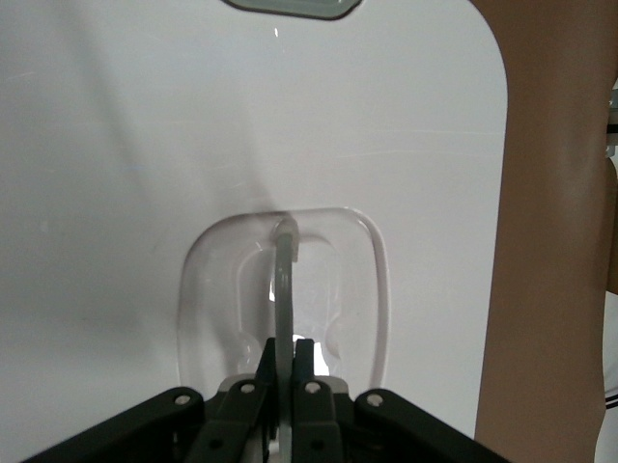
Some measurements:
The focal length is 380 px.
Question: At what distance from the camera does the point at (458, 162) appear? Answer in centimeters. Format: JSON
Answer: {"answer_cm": 21.6}

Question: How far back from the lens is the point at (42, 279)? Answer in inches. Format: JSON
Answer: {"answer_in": 5.7}

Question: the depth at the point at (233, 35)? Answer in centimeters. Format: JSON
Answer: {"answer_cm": 13.1}

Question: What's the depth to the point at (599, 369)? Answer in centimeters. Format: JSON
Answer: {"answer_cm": 57.9}

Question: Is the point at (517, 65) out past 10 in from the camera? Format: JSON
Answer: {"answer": true}

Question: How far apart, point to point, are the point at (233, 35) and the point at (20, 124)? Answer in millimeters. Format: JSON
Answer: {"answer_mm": 81}

